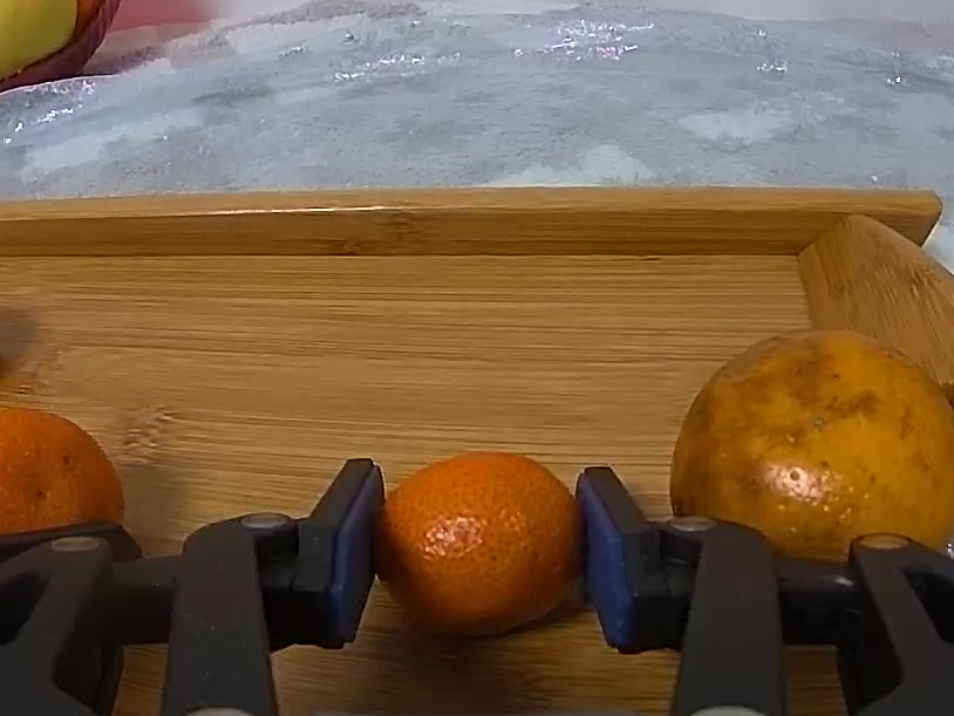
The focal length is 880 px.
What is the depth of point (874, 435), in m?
0.12
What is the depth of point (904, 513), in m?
0.12
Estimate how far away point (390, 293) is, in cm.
23.6
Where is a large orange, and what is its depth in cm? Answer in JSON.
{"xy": [477, 540], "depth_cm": 11.8}
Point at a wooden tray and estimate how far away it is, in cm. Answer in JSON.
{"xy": [237, 345], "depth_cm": 22.5}
